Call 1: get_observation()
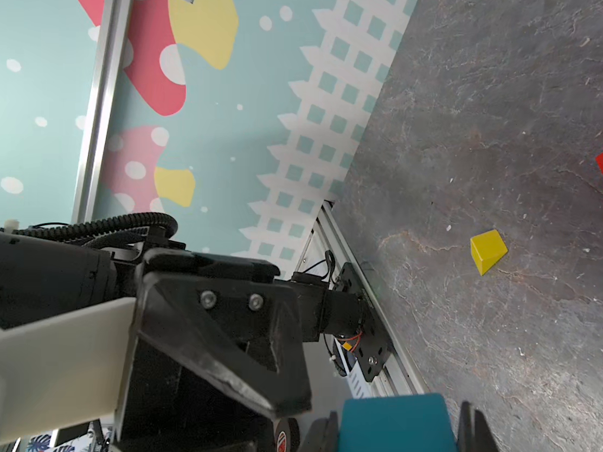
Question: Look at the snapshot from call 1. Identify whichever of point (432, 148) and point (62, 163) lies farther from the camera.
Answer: Point (62, 163)

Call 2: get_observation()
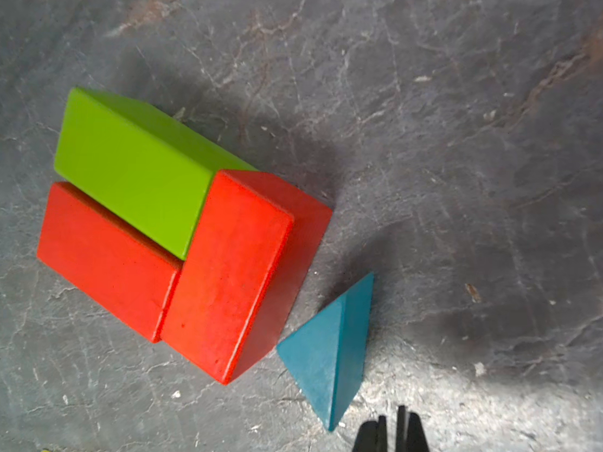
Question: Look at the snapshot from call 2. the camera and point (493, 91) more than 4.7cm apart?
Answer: Yes

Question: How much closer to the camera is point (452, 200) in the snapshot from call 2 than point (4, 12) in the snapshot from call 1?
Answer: 49.8cm

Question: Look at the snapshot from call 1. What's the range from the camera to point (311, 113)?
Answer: 73.4cm

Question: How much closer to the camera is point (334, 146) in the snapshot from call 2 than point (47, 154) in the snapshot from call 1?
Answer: 56.6cm

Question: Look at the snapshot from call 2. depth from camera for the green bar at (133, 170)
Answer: 13.6cm

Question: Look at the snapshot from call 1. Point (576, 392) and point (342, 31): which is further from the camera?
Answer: Point (342, 31)

